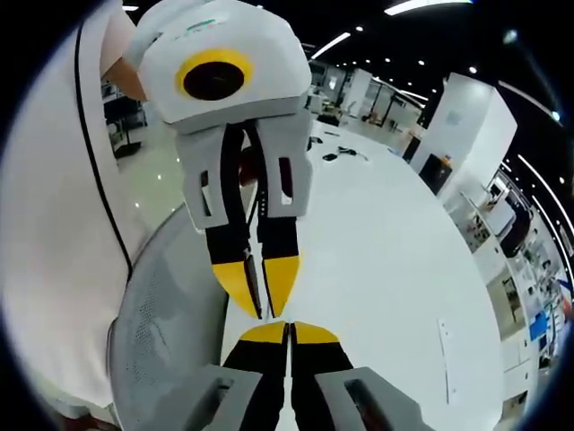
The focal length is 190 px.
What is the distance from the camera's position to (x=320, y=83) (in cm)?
471.4

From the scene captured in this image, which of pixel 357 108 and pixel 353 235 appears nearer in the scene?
pixel 353 235

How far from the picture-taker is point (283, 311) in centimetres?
34.5

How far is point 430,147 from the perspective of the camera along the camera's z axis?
7.502ft

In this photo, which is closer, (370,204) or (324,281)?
(324,281)

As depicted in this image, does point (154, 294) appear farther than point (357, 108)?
No

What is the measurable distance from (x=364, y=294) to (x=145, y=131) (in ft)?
13.493

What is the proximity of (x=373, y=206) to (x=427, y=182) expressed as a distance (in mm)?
2408

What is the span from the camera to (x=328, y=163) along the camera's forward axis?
847 millimetres

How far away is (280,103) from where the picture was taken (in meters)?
0.077

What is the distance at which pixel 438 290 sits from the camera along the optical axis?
0.459 metres

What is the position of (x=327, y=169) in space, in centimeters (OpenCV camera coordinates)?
(17.9, -26.9, 80.1)

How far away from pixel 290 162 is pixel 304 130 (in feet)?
0.068

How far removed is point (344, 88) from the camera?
4571 mm

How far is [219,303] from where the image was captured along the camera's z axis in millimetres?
331

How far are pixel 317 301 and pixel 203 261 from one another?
246mm

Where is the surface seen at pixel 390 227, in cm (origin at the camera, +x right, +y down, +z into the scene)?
(37.4, -0.7, 61.6)

